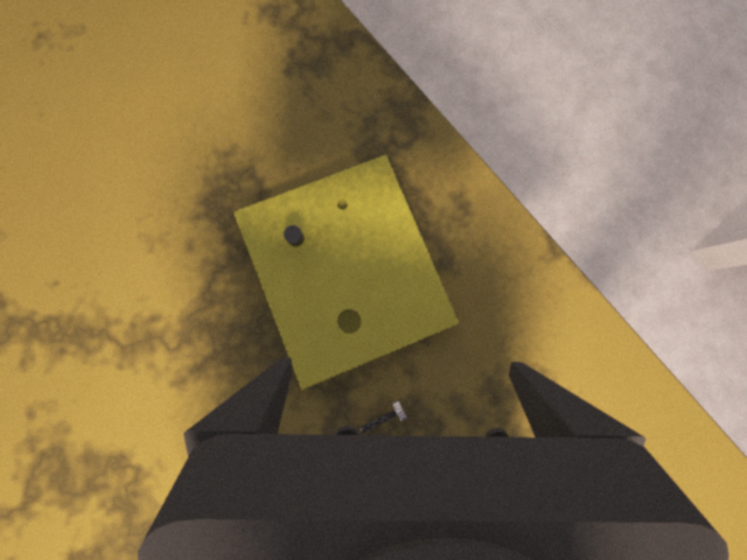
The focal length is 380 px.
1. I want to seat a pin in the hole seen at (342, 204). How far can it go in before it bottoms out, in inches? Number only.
0.2
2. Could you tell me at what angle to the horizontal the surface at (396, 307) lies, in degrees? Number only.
0
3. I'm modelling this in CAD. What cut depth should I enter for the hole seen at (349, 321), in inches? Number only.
0.4
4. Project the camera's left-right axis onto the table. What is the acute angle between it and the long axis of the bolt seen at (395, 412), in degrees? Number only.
26
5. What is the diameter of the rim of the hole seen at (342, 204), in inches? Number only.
0.3
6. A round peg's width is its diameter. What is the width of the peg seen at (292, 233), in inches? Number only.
0.4
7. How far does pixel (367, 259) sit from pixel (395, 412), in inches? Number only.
3.7
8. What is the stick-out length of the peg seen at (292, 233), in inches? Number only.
0.5
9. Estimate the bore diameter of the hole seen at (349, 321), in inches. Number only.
0.6
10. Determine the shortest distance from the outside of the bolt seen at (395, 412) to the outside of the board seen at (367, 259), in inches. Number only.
1.1
